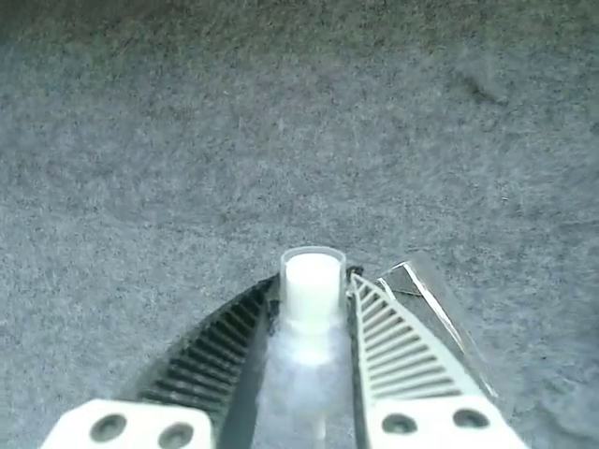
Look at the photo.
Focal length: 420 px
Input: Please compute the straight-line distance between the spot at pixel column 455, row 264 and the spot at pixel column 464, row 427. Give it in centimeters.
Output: 18.5 cm
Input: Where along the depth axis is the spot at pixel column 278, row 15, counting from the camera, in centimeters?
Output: 29.8 cm
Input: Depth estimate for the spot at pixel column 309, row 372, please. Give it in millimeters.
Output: 123 mm
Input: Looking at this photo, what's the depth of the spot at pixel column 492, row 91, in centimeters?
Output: 25.2 cm
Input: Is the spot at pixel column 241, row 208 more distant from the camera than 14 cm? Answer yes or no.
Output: yes
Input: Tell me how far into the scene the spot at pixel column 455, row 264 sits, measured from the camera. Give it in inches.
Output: 9.7 in
